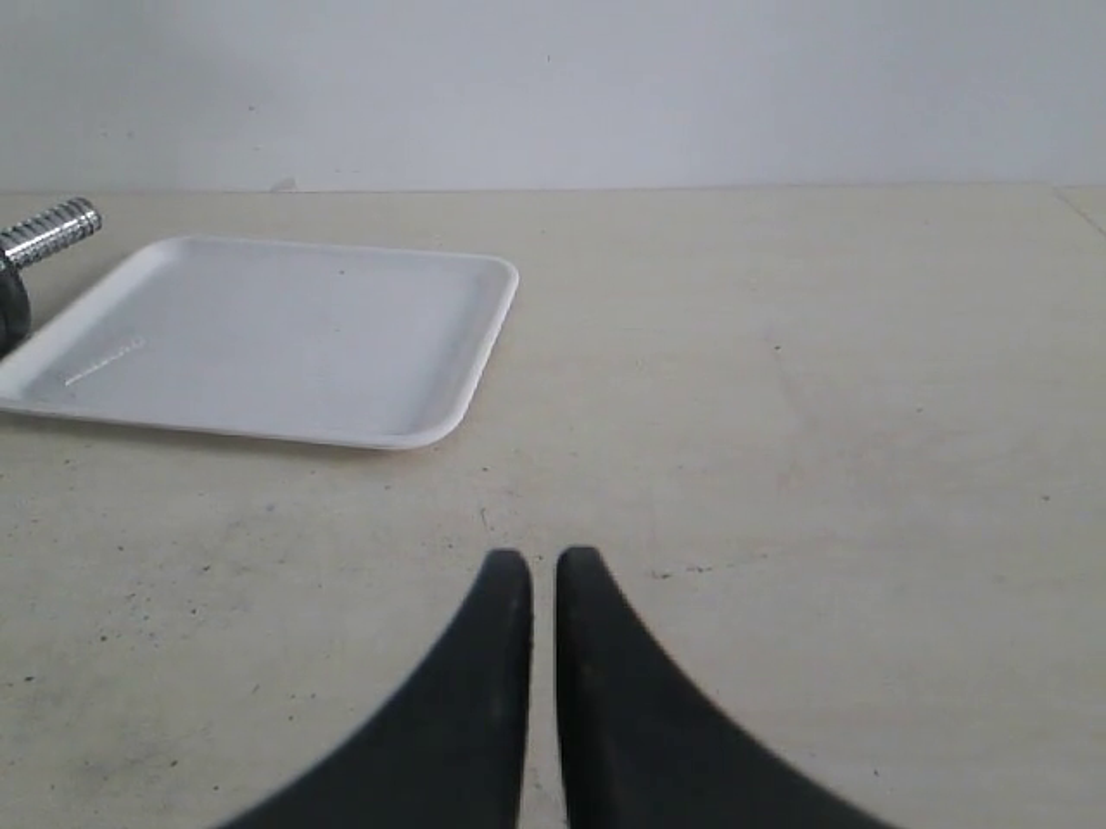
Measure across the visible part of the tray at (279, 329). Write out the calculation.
Actual size ≈ 26.4 cm
Edges: (43, 325), (488, 356)
Size in pixels = √((488 − 43)² + (356 − 325)²) = 446 px
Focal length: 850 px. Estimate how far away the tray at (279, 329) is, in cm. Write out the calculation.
Distance = focal length × actual size ÷ size in pixels = 850 × 26.4 ÷ 446 = 50.3 cm
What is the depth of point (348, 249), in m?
0.584
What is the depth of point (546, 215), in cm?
63.8
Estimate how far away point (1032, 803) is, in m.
0.268
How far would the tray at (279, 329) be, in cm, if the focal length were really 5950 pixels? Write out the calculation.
Distance = focal length × actual size ÷ size in pixels = 5950 × 26.4 ÷ 446 = 352.2 cm
